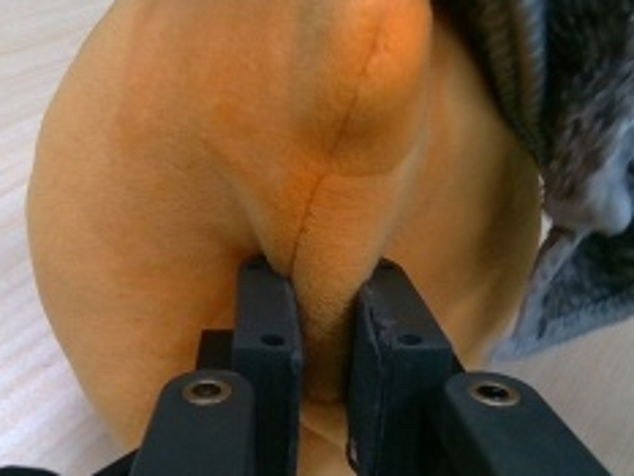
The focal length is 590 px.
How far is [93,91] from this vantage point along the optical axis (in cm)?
9.2

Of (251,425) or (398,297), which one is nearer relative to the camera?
(251,425)

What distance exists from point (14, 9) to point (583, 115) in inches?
10.92

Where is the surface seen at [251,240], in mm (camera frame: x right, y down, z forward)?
(-11, 0, 93)

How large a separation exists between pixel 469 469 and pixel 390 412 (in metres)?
0.015

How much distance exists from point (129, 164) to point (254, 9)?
35mm

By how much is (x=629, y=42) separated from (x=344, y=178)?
46 millimetres

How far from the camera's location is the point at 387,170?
8.9cm

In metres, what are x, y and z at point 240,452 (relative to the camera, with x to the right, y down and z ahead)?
(-0.008, 0.022, 0.058)

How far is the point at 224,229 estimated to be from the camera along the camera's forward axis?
9.2cm

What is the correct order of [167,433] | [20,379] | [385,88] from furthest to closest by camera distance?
[20,379], [385,88], [167,433]

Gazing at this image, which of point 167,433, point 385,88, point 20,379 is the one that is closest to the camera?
point 167,433

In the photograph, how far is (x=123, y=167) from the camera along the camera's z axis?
0.343 ft

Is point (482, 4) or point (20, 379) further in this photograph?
point (20, 379)

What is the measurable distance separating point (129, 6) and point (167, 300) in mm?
47

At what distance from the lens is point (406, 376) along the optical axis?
7.5 cm

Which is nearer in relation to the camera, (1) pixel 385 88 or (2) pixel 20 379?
(1) pixel 385 88

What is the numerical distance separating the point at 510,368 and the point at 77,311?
15.5cm

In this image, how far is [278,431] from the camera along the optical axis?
0.249 feet

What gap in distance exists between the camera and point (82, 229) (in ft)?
0.312

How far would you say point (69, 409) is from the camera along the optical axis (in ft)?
0.524

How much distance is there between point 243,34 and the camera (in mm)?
92

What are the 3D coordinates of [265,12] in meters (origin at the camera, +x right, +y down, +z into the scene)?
(-0.008, -0.034, 0.090)
